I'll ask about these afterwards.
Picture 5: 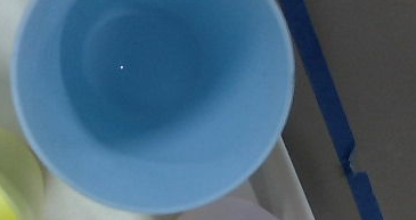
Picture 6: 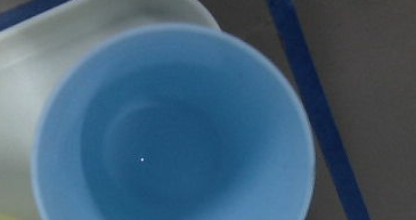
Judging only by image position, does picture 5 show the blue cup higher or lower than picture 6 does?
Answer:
Higher.
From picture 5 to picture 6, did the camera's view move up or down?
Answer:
Up.
